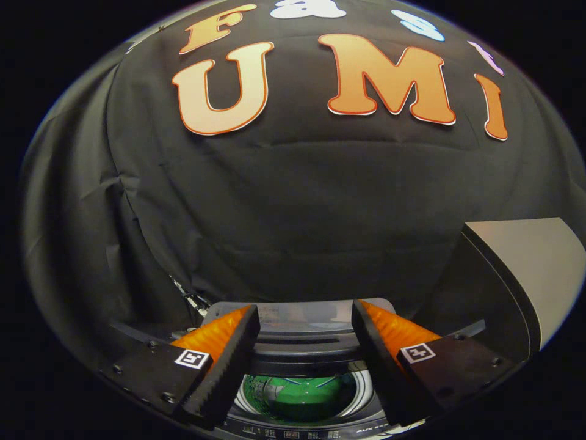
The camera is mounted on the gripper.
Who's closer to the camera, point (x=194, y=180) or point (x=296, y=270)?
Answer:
Point (x=194, y=180)
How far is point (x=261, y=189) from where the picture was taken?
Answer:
Approx. 52 cm
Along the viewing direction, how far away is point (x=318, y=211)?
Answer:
Approx. 52 cm
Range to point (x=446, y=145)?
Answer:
Approx. 36 cm
